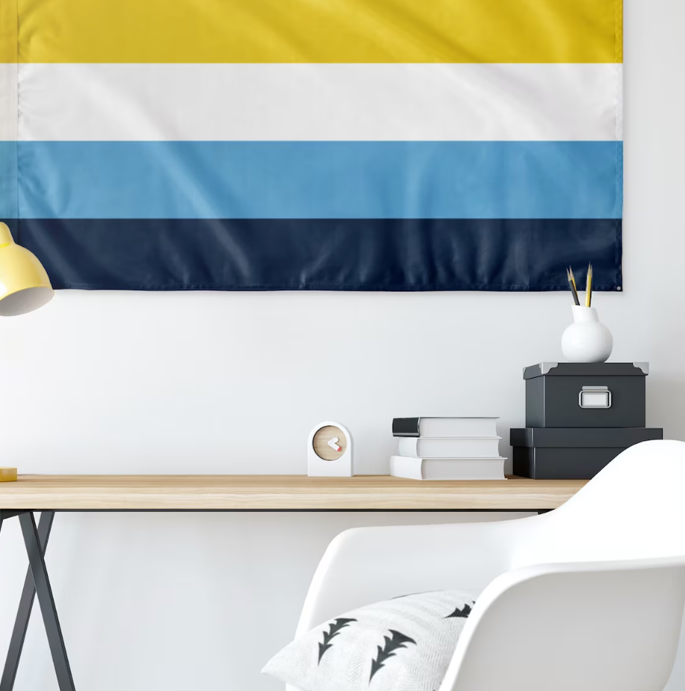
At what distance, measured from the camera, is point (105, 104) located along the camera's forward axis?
6.39 ft

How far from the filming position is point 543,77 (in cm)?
198

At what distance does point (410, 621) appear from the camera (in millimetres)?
1218

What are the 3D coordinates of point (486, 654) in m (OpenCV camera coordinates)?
(0.17, 0.37, 1.06)

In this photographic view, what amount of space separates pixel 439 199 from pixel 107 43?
0.85 m

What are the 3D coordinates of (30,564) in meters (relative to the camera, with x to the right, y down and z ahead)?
(-0.63, 0.44, 1.73)

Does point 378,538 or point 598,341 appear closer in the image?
point 378,538

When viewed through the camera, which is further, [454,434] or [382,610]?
[454,434]

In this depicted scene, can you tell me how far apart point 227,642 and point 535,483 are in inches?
32.3

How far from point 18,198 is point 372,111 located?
0.84 metres

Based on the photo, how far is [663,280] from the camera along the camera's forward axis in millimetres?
2019

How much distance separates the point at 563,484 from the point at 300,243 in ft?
2.60

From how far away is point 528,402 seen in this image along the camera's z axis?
73.2 inches

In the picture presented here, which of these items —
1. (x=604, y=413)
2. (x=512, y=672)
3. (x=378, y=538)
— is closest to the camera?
(x=512, y=672)

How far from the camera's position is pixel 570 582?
1.07 m

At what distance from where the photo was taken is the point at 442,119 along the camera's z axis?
77.7 inches

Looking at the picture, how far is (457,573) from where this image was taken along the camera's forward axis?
147cm

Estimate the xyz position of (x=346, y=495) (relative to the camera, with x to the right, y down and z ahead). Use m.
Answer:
(0.01, 0.26, 1.51)

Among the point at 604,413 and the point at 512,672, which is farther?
the point at 604,413

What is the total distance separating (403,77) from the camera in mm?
1971

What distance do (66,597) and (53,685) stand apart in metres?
0.20

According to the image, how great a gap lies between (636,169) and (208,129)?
100 centimetres

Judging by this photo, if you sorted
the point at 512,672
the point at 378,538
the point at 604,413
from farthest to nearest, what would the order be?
the point at 604,413, the point at 378,538, the point at 512,672
